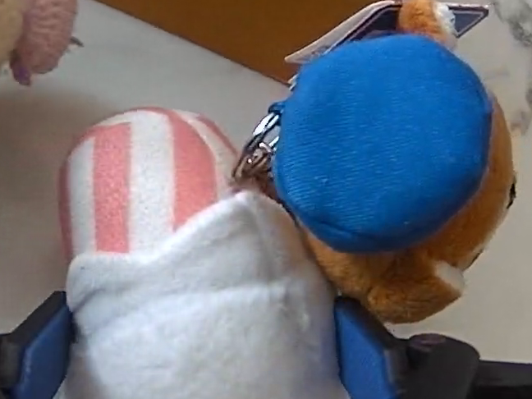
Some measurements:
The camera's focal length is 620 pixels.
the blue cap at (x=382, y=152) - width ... 4.0 centimeters
